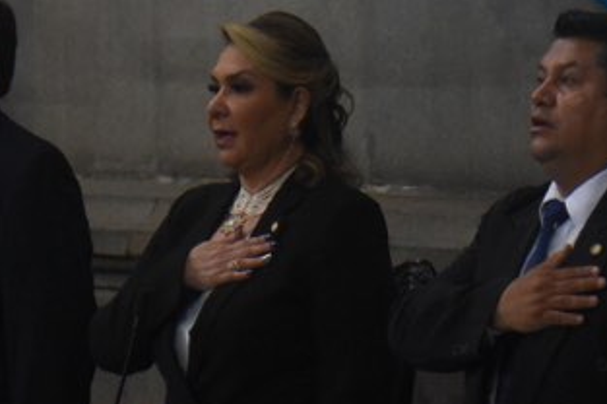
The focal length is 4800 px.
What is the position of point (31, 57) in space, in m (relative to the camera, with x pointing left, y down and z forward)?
(0.73, -0.39, 12.92)

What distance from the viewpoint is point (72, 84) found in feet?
42.1

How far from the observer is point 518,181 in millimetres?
11609

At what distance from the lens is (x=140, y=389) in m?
12.0

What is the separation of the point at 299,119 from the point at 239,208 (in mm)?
222

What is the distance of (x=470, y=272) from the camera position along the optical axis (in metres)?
8.94

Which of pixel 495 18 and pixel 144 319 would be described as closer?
pixel 144 319

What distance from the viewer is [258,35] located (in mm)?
9164

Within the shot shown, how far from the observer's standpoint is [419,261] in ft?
32.5

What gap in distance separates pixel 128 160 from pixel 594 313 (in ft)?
14.7

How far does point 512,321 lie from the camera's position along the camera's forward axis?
332 inches

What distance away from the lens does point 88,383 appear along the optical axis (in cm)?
975

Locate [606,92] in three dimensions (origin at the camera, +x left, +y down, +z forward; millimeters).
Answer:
(-541, -196, 8591)

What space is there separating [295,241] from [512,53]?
2.66 metres

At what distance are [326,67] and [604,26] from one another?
75 centimetres

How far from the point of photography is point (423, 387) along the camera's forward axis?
1120 centimetres

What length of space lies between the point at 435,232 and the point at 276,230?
2.33 meters

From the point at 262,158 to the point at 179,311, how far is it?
1.10 ft

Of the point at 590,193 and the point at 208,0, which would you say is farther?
the point at 208,0

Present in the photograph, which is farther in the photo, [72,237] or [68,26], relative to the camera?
[68,26]

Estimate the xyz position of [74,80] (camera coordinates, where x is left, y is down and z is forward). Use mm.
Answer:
(611, -324, 12813)
